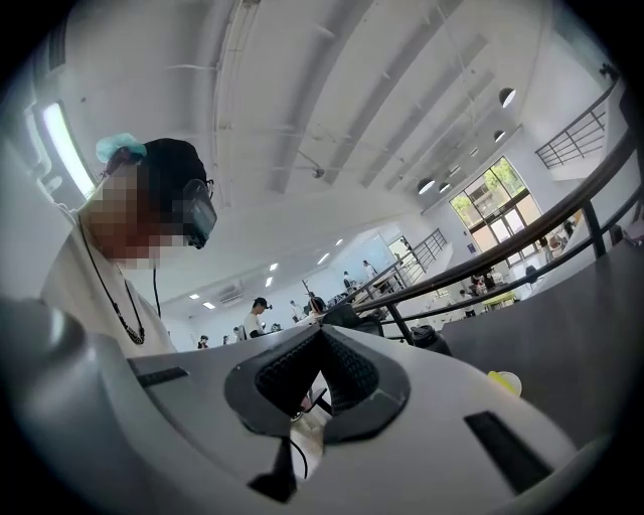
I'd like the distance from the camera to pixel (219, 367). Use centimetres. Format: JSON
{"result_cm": 4.7}
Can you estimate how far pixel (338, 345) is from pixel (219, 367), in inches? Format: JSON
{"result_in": 2.2}
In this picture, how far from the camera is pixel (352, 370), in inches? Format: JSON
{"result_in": 2.4}
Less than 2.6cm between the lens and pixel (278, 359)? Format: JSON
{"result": false}
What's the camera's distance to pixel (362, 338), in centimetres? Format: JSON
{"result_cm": 7.3}
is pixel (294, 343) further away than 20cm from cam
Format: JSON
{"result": false}
